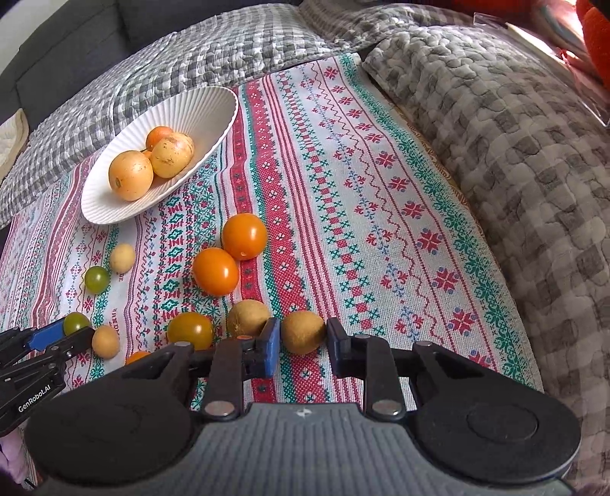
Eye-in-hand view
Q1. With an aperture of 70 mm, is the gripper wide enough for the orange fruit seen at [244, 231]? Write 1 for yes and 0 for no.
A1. 1

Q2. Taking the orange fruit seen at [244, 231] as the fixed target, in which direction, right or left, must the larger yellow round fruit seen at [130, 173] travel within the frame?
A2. Right

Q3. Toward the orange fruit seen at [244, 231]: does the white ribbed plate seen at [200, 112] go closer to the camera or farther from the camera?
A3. Closer

